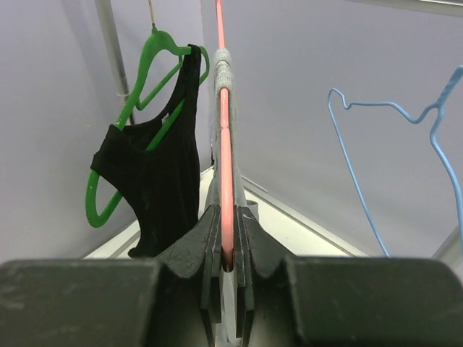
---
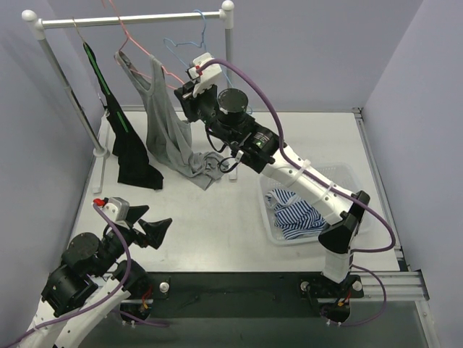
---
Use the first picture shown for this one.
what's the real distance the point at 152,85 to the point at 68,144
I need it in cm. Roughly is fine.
21
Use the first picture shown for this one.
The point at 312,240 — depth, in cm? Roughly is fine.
68
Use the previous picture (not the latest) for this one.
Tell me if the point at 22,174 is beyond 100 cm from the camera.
no
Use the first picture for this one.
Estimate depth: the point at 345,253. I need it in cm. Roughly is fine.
66
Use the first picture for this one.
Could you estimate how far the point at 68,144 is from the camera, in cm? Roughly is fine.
53
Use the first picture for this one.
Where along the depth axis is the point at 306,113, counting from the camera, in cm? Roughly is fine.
59
